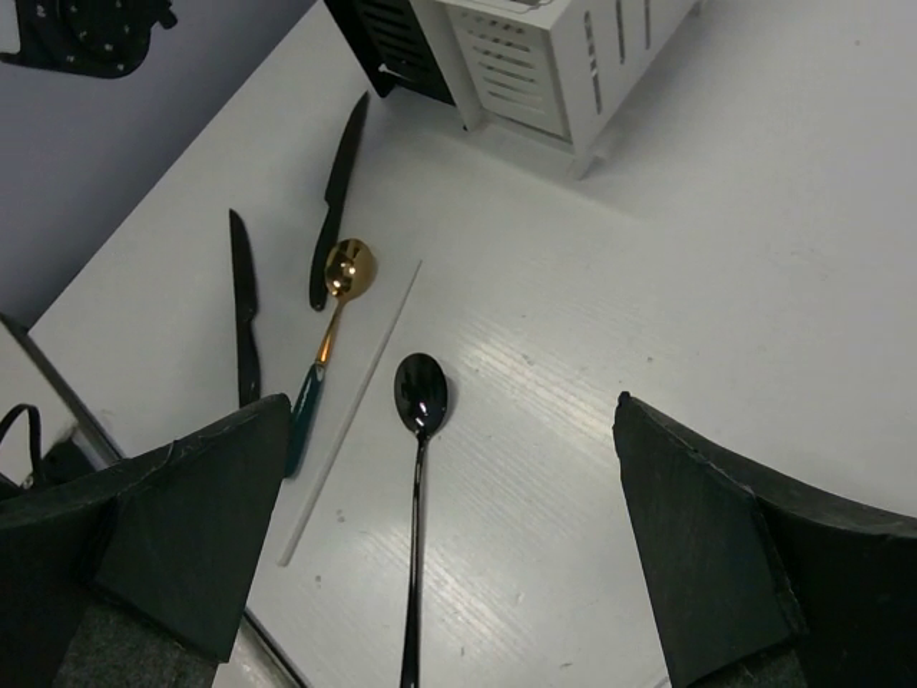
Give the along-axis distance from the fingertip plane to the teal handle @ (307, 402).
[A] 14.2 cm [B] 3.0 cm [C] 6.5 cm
A
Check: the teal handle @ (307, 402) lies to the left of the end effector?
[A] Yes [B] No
A
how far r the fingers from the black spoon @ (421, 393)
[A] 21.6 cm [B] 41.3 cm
A
